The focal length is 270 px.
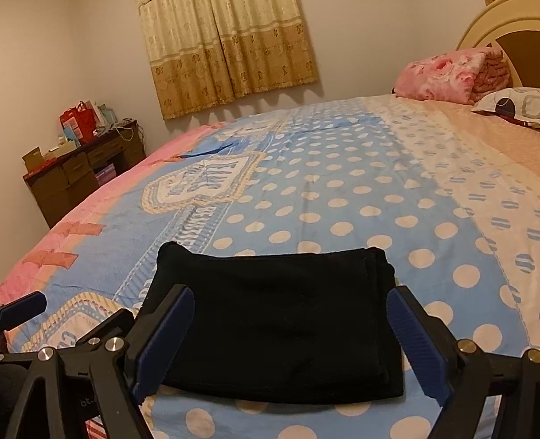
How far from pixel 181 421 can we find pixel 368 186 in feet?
1.449

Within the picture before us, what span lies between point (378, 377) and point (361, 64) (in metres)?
2.455

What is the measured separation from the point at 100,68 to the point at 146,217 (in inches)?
111.23

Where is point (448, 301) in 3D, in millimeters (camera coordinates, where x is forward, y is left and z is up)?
(220, -176, -83)

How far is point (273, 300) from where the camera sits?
0.845 ft

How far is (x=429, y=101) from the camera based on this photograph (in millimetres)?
945

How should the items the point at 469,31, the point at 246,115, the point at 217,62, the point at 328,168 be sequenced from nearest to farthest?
the point at 328,168
the point at 469,31
the point at 217,62
the point at 246,115

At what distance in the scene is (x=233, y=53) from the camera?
6.703 feet

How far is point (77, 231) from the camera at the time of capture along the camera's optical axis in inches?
23.13

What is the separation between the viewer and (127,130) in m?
2.332

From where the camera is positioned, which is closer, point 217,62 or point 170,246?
point 170,246

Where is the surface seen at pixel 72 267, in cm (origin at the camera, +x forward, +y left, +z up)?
(46.0, 42.3, -10.4)

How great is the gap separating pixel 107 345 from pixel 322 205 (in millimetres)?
395

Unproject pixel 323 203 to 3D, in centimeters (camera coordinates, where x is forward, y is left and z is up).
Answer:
(43.8, -8.7, 2.5)

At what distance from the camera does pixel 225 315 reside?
26.3cm

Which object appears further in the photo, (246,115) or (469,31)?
(246,115)

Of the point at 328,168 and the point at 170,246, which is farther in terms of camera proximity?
the point at 328,168

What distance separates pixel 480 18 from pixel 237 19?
6.244ft

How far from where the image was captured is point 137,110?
2.461 metres

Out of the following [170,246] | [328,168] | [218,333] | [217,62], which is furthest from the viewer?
[217,62]

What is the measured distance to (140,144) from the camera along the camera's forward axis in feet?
8.341

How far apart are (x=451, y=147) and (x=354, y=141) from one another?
0.262 meters

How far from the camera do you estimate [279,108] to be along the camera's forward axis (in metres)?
2.331
